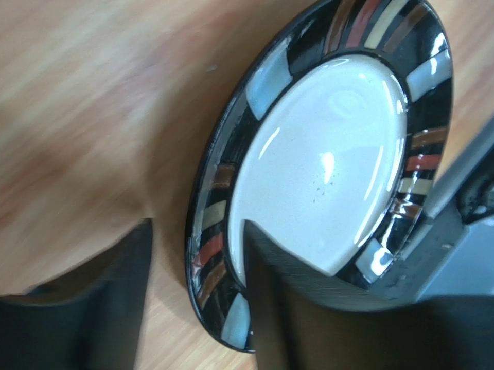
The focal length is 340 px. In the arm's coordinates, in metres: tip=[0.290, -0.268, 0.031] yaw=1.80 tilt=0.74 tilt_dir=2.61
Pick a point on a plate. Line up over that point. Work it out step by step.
Plate: pixel (321, 160)
Where the gripper would land: (191, 225)
Gap right in the image ≈ 0.096 m
Gap up in the image ≈ 0.016 m
Image right, in the arm's axes = (cos(yaw), sin(yaw)) = (cos(1.80), sin(1.80)) = (-0.227, 0.974)
Image up, in the arm's axes = (-sin(yaw), cos(yaw)) = (-0.974, -0.227)
Move = gap right * image right + gap up * image up = 0.096 * (-0.227, 0.974) + 0.016 * (-0.974, -0.227) = (-0.037, 0.090) m
Goal = tip + move = (0.290, -0.268) + (-0.037, 0.090) = (0.253, -0.178) m
Length of the move = sqrt((-0.037)^2 + 0.090^2) = 0.097 m
Lined up before moving (within 0.02 m)? 0.097 >= 0.02, so no
